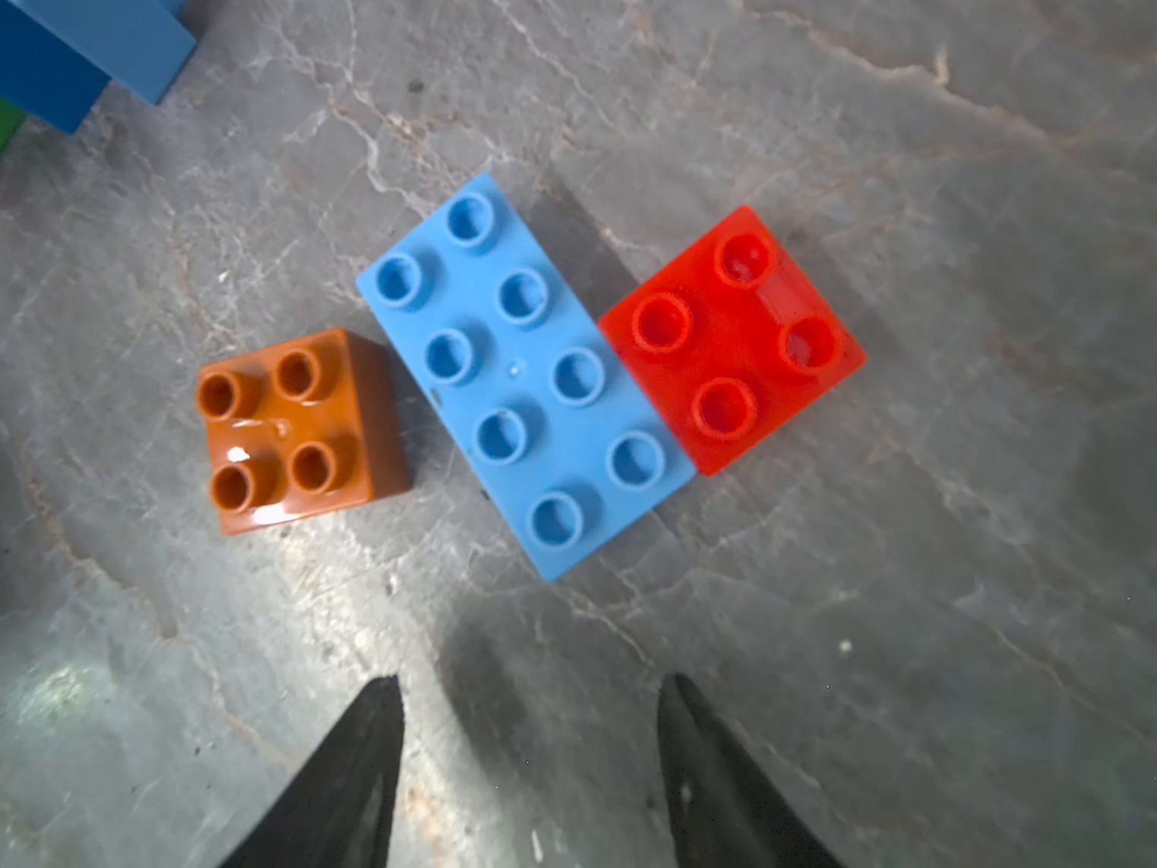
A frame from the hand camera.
What's the distance to the orange brick at 295,403 from the camera position?

0.098 metres.

Looking at the picture, what's the actual width of the blue brick at 564,438?

0.031 metres.

If you measured the blue brick at 564,438 with a tape, what would you get along its longest side?

0.063 metres.

The blue brick at 564,438 to the orange brick at 295,403, how far?

0.052 metres.

How far off is the blue brick at 564,438 from whoever took this picture?

0.089 metres.

